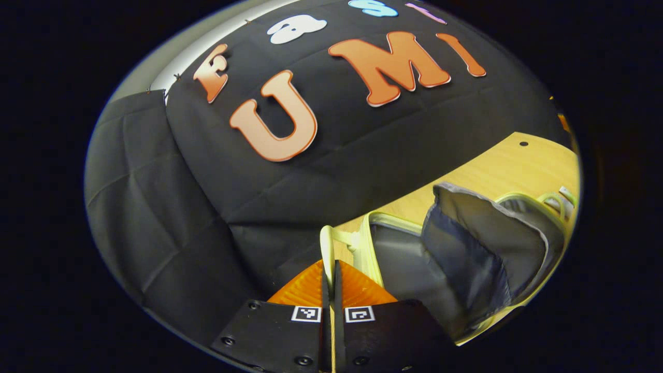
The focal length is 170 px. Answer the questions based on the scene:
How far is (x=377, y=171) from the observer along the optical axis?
0.59 m

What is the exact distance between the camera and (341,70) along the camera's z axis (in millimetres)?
427

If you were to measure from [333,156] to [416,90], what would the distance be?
42.2cm

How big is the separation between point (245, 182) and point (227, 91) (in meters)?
0.46

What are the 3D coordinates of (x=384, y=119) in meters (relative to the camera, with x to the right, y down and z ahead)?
(0.183, -0.271, 0.506)

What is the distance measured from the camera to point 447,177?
55.6cm

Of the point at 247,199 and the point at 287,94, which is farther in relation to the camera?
the point at 247,199

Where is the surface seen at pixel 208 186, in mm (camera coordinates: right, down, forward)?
(-588, -13, 638)

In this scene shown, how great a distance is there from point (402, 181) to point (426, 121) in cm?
28.1

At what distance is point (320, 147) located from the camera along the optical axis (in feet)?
1.87

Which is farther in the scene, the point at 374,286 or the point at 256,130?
the point at 256,130

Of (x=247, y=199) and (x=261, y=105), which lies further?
(x=247, y=199)

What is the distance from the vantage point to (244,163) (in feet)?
1.98

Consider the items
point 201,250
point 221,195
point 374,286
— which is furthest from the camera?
point 221,195

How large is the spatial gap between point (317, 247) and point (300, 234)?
0.361ft

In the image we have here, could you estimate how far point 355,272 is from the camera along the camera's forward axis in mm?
115

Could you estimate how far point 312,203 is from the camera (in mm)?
670

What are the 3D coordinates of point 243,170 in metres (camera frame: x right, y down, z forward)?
(-0.363, -0.089, 0.613)

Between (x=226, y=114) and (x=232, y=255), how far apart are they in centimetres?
67.6

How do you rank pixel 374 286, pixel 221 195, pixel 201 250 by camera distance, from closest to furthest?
pixel 374 286 → pixel 201 250 → pixel 221 195

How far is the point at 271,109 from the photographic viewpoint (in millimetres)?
509

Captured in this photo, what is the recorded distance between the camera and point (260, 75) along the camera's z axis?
17.53 inches

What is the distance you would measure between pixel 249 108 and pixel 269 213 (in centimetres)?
50.6
